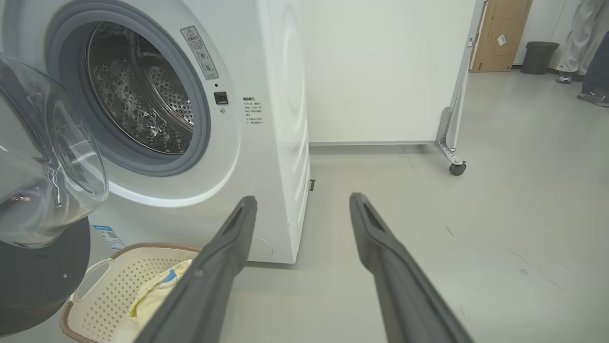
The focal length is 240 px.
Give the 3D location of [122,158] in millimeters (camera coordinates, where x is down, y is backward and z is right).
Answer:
(-27, -504, -387)

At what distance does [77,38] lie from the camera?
1.307 feet

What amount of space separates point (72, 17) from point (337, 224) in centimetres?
74.5

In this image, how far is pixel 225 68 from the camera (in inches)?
14.52

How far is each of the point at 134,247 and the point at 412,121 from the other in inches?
41.38

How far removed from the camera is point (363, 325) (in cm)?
49.8

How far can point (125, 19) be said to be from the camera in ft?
1.11

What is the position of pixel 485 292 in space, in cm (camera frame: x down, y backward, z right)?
(28.1, -53.2, 42.2)

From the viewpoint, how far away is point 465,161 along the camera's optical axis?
92.6 cm

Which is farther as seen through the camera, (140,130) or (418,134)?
(418,134)

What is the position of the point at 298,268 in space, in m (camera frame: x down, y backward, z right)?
(0.258, -0.628, -0.012)

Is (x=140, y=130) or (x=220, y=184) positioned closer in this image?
(x=220, y=184)

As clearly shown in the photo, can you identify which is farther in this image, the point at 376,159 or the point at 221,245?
the point at 376,159

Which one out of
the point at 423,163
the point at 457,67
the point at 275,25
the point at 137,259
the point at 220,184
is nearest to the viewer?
the point at 275,25

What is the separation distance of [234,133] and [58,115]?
0.824 feet

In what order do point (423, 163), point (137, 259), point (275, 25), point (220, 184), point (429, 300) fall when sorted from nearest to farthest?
point (429, 300) < point (275, 25) < point (220, 184) < point (137, 259) < point (423, 163)

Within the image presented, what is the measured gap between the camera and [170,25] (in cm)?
34.5

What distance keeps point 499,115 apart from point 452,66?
82.7 centimetres

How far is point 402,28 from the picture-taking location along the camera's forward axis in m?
0.83

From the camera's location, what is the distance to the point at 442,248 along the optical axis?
0.65 m

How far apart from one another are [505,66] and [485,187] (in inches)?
95.96

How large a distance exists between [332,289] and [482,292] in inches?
13.60

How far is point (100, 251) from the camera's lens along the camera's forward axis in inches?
28.60
